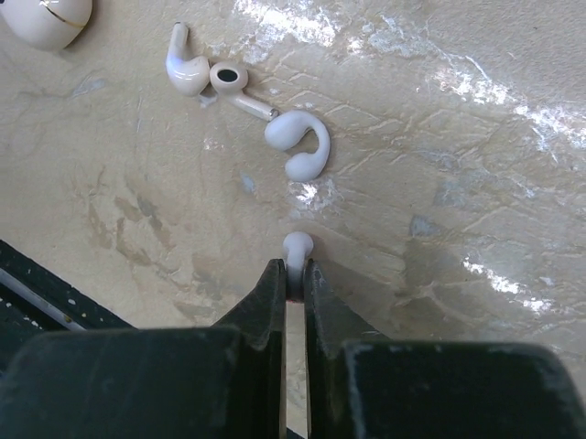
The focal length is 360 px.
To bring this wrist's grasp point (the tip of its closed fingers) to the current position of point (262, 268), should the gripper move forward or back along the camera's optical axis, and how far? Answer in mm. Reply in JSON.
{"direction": "forward", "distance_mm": 19}

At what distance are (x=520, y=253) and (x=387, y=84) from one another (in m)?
0.078

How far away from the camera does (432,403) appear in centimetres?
3.0

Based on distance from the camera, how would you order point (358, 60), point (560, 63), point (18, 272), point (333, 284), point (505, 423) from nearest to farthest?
point (505, 423) < point (560, 63) < point (358, 60) < point (333, 284) < point (18, 272)

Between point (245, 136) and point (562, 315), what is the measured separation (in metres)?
0.141

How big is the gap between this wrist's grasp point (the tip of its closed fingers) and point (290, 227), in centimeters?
1.9

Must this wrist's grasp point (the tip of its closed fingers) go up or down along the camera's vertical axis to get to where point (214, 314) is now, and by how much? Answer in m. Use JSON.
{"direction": "down", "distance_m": 0.028}

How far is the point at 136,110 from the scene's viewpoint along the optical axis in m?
0.175

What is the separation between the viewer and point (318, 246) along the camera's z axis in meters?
0.156

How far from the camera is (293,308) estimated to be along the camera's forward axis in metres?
0.167

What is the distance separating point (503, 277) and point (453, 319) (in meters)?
0.025

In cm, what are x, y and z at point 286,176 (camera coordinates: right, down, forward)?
(-0.6, -2.1, 15.4)

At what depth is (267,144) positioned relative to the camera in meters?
0.154

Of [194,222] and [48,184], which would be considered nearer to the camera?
[194,222]

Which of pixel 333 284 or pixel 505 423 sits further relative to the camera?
pixel 333 284

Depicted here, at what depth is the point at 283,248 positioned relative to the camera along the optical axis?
0.158 m

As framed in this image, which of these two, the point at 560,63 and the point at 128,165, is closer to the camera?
the point at 560,63

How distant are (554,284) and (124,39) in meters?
0.210

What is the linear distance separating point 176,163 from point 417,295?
0.125 m

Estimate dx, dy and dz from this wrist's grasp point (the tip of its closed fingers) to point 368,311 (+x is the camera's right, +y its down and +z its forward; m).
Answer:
(0.031, 0.019, 0.004)

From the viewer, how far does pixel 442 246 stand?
137mm

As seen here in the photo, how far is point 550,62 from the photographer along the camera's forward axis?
11.4cm

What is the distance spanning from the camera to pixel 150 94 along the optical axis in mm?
170

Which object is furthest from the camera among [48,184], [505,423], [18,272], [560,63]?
[18,272]

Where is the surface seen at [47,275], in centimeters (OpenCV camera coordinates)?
(-16.2, 3.2, 22.8)

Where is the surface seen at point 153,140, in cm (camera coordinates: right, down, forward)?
(-7.2, -4.1, 17.5)

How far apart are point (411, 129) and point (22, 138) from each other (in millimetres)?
218
